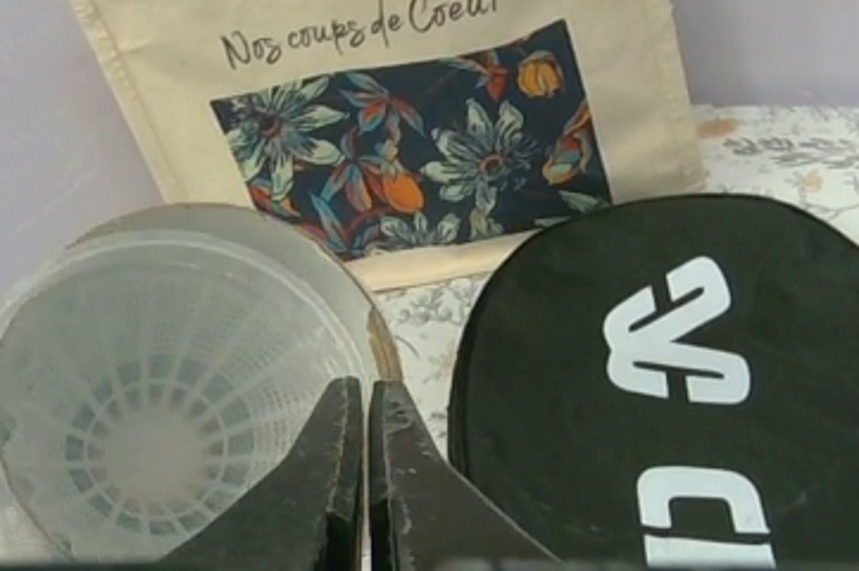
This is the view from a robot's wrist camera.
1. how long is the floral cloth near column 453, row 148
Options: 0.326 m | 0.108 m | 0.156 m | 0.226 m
0.226 m
